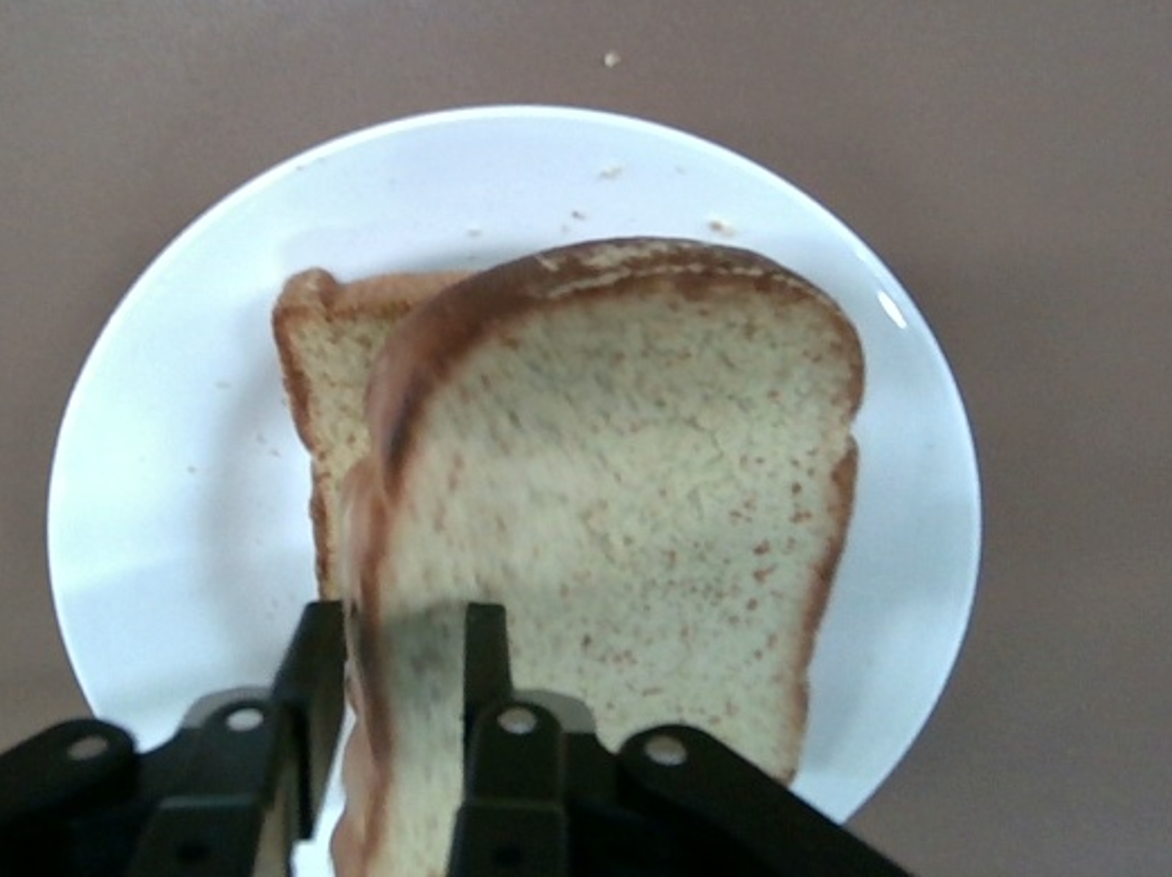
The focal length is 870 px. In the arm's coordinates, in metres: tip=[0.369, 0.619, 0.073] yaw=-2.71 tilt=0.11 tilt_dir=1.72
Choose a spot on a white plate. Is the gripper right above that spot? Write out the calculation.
White plate: pixel (192, 430)
Going straight down, the gripper lands at: (409, 657)
Offset right in the picture ≈ -0.054 m
Offset up in the picture ≈ 0.030 m
Picture right, in the arm's axes = (cos(yaw), sin(yaw)) = (cos(-2.71), sin(-2.71)) = (-0.908, -0.418)
Picture up, in the arm's axes = (-sin(yaw), cos(yaw)) = (0.418, -0.908)
Move = offset right × picture right + offset up × picture up = -0.054 × (-0.908, -0.418) + 0.030 × (0.418, -0.908) = (0.062, -0.005) m
New position = tip + move = (0.369, 0.619) + (0.062, -0.005) = (0.431, 0.614) m
Distance to move = √(0.062² + (-0.005)²) = 0.062 m
Lined up (within 0.02 m)? 0.062 ≥ 0.02, so no
